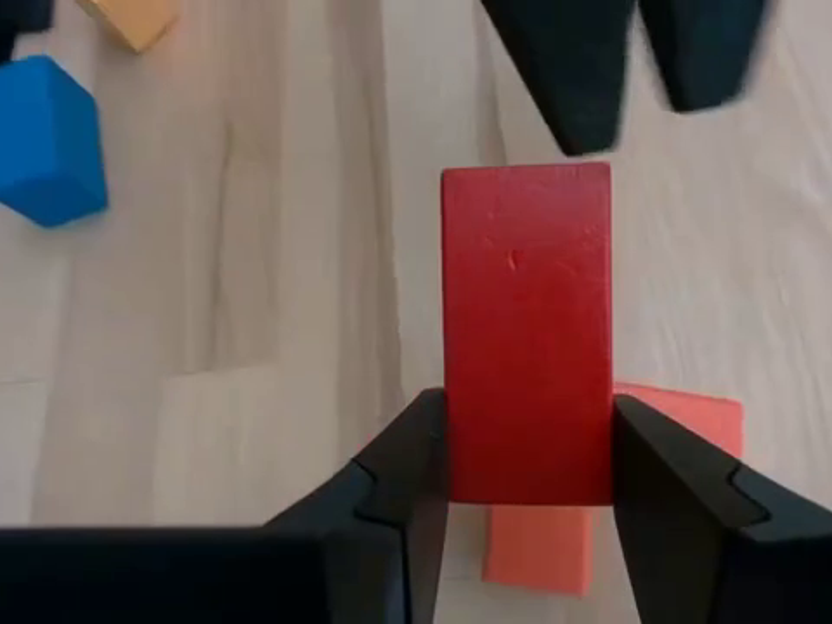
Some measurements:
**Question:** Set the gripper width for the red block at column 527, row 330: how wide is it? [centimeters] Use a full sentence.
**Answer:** The real-world width of the red block at column 527, row 330 is close to 2.9 centimeters.

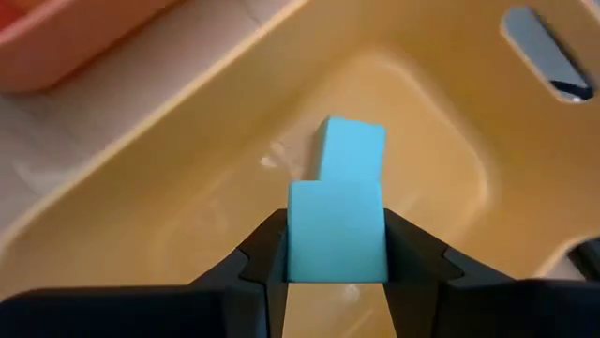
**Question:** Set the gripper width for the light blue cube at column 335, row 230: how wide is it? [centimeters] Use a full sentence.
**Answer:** The real-world width of the light blue cube at column 335, row 230 is close to 2.9 centimeters.

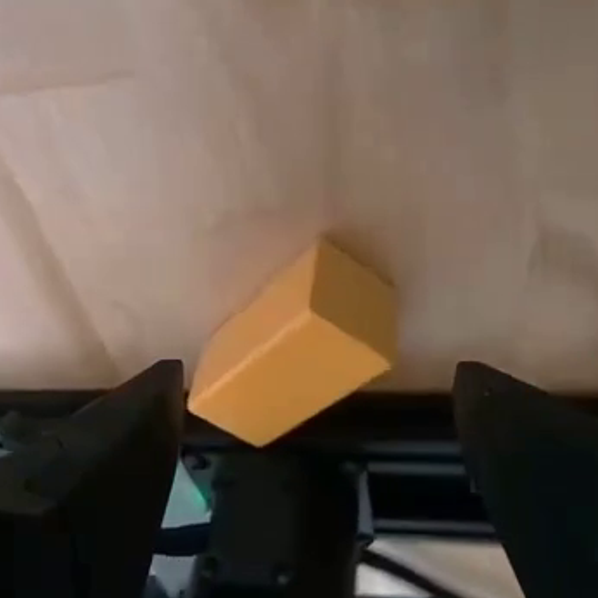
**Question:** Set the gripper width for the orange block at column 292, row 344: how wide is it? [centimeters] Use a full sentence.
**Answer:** The real-world width of the orange block at column 292, row 344 is close to 3.8 centimeters.

